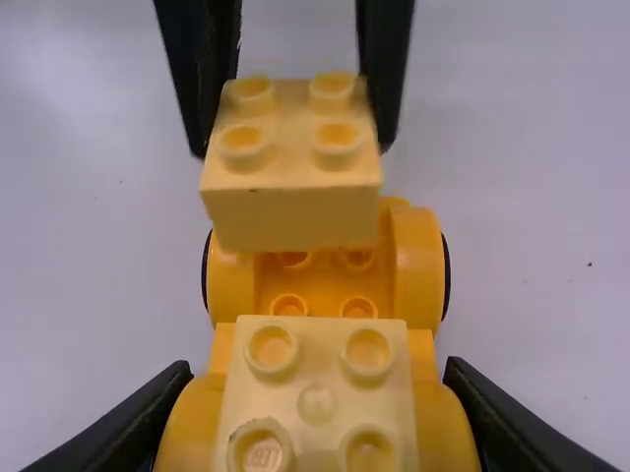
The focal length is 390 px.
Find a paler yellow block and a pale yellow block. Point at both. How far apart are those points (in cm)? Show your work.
Paler yellow block: at (291, 177), depth ≈ 6.8 cm
Pale yellow block: at (318, 398), depth ≈ 6.4 cm
Offset in the image plane ≈ 3.8 cm
Depth offset = 6.8 − 6.4 = 0.4 cm
Total distance = √(offset in the image plane² + depth offset²) = √(3.8² + 0.4²) = 3.8 cm
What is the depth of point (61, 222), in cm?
13.8
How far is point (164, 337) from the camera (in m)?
0.113
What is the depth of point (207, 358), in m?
0.109
